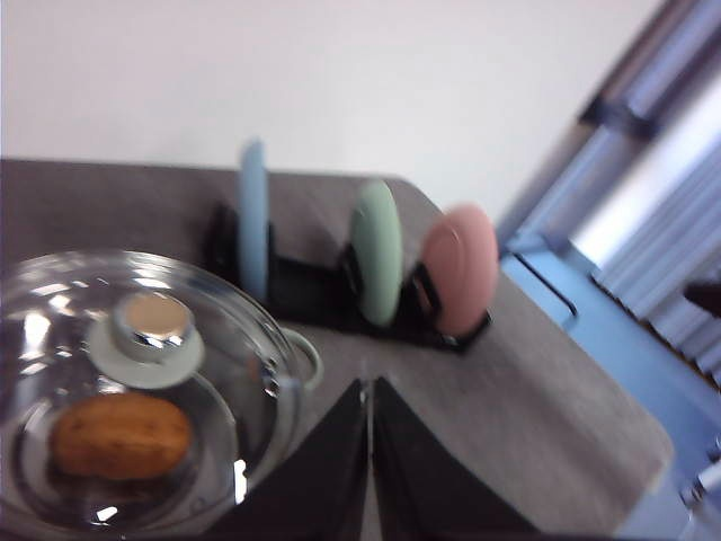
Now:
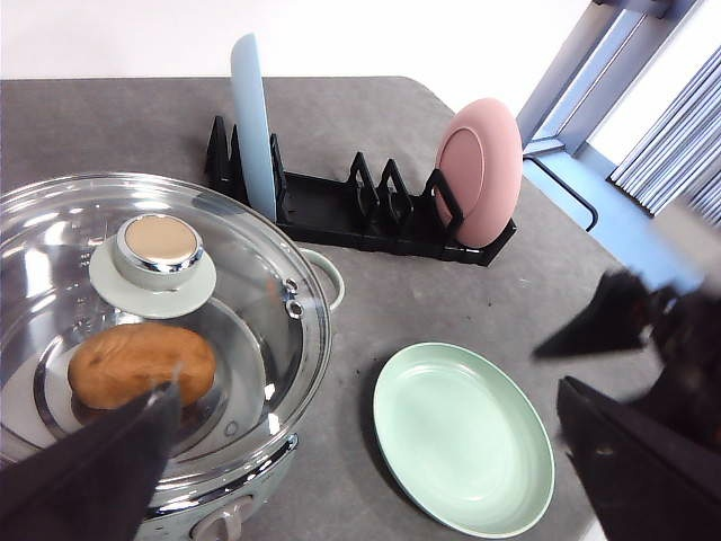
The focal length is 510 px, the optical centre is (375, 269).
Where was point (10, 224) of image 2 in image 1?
[17, 291]
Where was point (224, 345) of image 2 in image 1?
[201, 418]
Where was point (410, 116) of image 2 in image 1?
[399, 211]
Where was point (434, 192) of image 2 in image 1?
[416, 283]
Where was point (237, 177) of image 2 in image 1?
[231, 259]
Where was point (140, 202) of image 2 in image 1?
[141, 279]
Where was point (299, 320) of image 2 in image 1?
[275, 398]
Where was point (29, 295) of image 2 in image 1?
[24, 359]
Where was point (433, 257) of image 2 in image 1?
[411, 343]
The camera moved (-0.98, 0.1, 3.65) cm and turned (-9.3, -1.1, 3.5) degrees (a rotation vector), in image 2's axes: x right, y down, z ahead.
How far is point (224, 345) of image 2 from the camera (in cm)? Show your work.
Match in image 1: (201, 418)
Lens distortion: small
Corrected for the turn = (201, 418) rotated by (9.3, 1.1, -3.5) degrees = (224, 340)
Parallax in y = 340 − 345 = -5 px, too small to triangulate
Depth by eye ≈ 45.2 cm
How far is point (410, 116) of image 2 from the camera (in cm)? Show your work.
Match in image 1: (399, 211)
Lens distortion: small
Corrected for the turn = (399, 211) rotated by (9.3, 1.1, -3.5) degrees = (403, 123)
Parallax in x = 403 − 410 = -7 px, too small to triangulate
Depth by eye ≈ 101.8 cm
